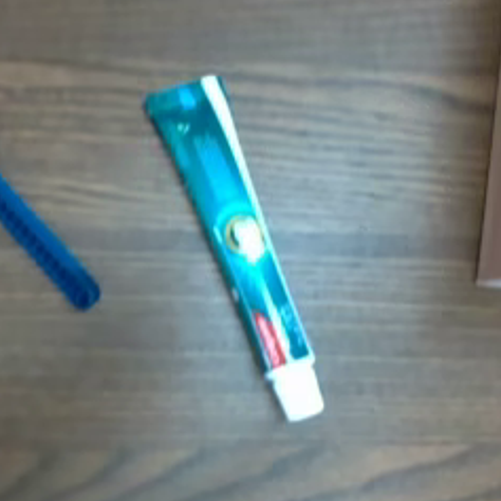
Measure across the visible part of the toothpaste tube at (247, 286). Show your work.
Actual span ≈ 14.4 cm
Edge pixels: (180, 87), (293, 420)
Span in pixels = √((293 − 180)² + (420 − 87)²) = 352 px
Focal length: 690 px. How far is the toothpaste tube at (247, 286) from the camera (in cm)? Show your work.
Distance from the camera = focal length × actual span ÷ span in pixels = 690 × 14.4 ÷ 352 = 28.2 cm
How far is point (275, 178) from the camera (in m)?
0.292
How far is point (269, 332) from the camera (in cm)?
27.2
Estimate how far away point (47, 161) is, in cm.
28.2
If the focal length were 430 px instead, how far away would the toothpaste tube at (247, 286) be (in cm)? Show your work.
Distance from the camera = focal length × actual span ÷ span in pixels = 430 × 14.4 ÷ 352 = 17.6 cm
